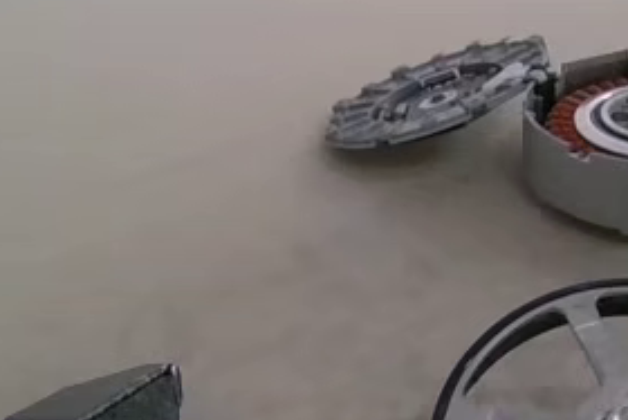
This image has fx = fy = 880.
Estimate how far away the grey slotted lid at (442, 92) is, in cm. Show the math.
Actual size ≈ 9.1 cm
Edges: (325, 132), (548, 58)
Size in pixels = sqrt((548 - 325)^2 + (132 - 58)^2) = 235 px
Distance from the camera = focal length * actual size / size in pixels = 880 * 9.1 / 235 = 34.1 cm
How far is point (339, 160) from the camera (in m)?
0.340
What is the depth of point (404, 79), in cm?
34.2
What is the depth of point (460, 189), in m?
0.318
